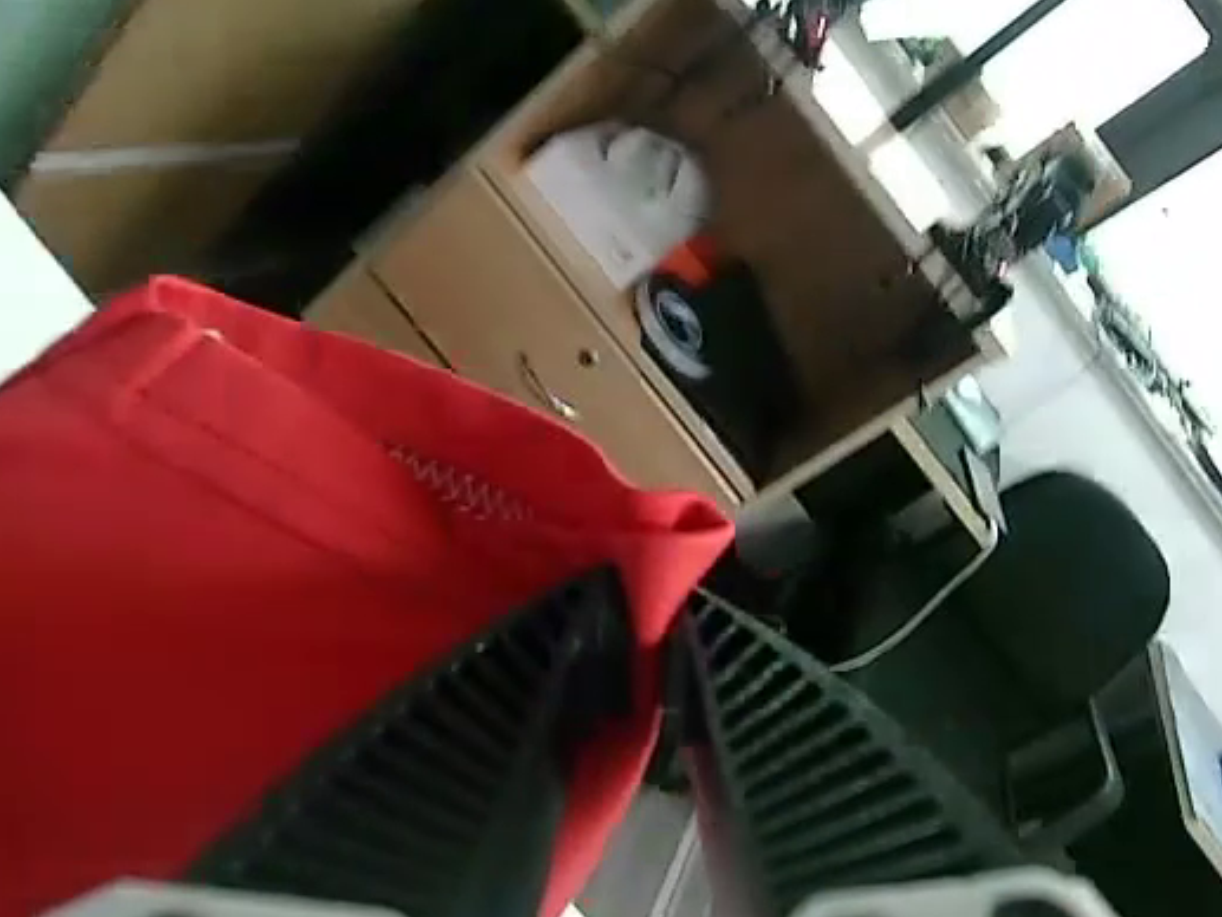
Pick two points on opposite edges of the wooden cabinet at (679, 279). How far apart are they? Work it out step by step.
Real size ≈ 53.5 cm
Opposite edges: (525, 102), (835, 459)
Apparent size = √((835 − 525)² + (459 − 102)²) = 473 px
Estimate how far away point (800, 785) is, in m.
0.09
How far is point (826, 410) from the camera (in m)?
1.30
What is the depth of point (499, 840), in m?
0.09
